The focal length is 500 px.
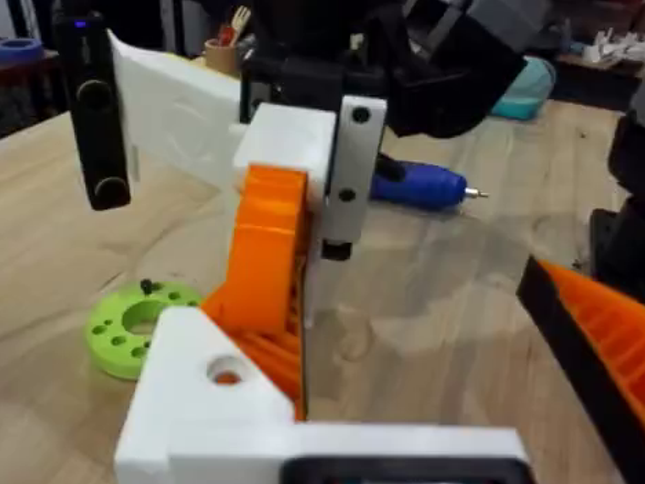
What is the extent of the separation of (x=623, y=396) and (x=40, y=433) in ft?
1.028

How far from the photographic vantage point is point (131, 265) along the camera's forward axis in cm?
42.5

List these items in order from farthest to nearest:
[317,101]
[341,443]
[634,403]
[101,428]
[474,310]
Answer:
[474,310], [101,428], [317,101], [634,403], [341,443]

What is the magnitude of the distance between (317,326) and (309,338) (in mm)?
16

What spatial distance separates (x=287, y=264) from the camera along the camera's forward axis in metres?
0.106

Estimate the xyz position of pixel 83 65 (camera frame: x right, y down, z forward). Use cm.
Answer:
(-9.8, -7.2, 20.1)

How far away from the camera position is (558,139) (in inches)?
28.90

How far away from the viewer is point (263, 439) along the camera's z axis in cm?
6.6

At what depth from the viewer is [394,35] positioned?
259 mm

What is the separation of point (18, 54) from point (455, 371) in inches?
51.09

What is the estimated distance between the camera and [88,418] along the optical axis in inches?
12.03

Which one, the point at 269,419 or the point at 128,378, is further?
the point at 128,378

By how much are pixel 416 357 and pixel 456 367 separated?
28mm

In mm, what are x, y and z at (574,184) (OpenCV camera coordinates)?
(300, -69, 622)

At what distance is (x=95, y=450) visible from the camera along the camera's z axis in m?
0.289

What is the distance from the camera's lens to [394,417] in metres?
0.328

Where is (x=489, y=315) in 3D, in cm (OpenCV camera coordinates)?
(13.5, 5.9, 41.4)

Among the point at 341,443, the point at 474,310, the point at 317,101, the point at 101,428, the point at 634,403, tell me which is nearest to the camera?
the point at 341,443

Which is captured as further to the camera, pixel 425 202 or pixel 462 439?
pixel 425 202

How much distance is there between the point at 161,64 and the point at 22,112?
271.0 centimetres

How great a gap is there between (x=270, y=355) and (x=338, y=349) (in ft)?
0.918

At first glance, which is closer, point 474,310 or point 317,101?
point 317,101

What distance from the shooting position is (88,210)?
1.601ft
